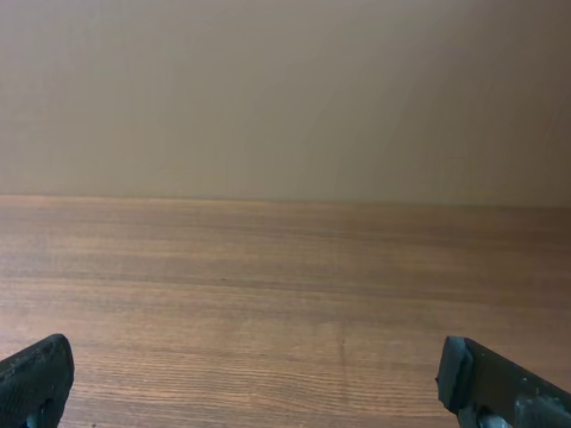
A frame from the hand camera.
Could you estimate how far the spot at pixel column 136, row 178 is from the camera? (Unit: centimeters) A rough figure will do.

Approx. 62 cm

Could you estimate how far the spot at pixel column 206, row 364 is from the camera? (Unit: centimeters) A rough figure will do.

Approx. 32 cm

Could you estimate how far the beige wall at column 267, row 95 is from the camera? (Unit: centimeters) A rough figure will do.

Approx. 56 cm

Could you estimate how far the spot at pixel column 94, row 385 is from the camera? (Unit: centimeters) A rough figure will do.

Approx. 30 cm

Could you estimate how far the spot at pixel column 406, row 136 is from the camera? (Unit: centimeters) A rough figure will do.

Approx. 59 cm

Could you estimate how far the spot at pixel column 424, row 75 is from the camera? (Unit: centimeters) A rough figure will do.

Approx. 55 cm

